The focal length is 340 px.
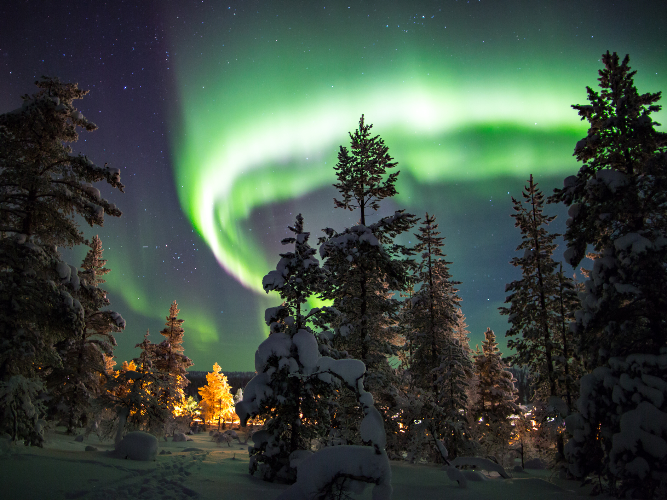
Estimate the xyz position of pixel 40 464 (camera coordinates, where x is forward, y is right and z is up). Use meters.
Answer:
(7.77, -6.88, -5.05)

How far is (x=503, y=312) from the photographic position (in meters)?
19.6

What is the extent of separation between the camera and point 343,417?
13.8m

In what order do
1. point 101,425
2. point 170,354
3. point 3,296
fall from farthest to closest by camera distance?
point 170,354, point 101,425, point 3,296

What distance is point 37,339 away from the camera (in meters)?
9.76

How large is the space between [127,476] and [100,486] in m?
1.65

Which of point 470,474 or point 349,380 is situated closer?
point 349,380

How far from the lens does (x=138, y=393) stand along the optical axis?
17.5 m

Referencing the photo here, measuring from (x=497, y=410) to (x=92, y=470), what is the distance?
25372 millimetres

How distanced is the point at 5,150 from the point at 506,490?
1882 centimetres

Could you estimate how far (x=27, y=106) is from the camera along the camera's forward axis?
1084 cm

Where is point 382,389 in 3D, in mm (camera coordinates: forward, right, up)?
(13857, 1949, -5641)

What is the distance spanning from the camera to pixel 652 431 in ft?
29.2

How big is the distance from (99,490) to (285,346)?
5763 mm

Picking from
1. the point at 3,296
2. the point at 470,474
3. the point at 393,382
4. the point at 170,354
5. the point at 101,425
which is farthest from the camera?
the point at 170,354

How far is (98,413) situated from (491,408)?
2595 centimetres

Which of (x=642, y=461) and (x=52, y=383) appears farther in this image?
(x=52, y=383)

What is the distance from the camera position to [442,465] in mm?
18183

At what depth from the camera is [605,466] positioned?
31.9 ft

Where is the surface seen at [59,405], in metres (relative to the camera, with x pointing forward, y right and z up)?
(18.47, -15.28, -8.69)

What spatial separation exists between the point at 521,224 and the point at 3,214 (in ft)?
77.6

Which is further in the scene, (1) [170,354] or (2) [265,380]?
(1) [170,354]

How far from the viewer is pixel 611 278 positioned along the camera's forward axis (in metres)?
10.7
